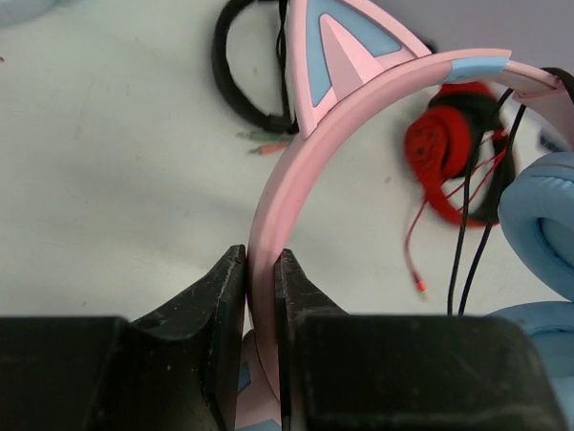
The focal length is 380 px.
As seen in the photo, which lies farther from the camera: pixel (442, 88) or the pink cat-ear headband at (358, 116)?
Looks like pixel (442, 88).

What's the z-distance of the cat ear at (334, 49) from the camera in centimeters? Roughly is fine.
It's roughly 12 centimeters from the lens.

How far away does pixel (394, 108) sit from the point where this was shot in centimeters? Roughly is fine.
Roughly 49 centimeters.

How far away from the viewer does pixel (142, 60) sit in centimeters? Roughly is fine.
Its depth is about 36 centimeters.

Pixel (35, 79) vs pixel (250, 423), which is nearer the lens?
Pretty sure it's pixel (250, 423).

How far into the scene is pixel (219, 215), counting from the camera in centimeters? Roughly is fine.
Maybe 37 centimeters.

